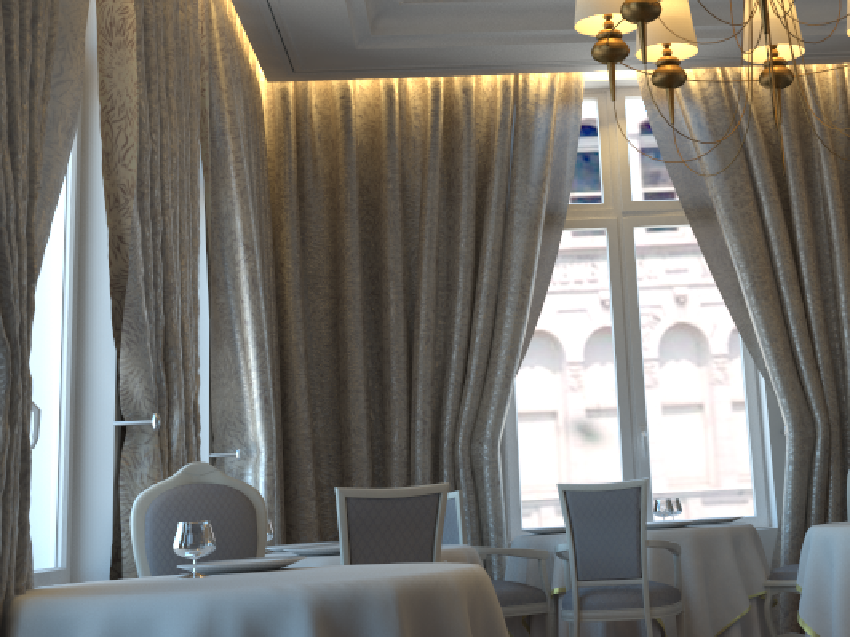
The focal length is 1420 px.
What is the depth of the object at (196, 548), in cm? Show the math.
Edges: (193, 520), (193, 578)
Actual size ≈ 17.9 cm
Apparent size = 578 - 520 = 58 px
Depth = focal length * actual size / apparent size = 1420 * 17.9 / 58 = 438.2 cm
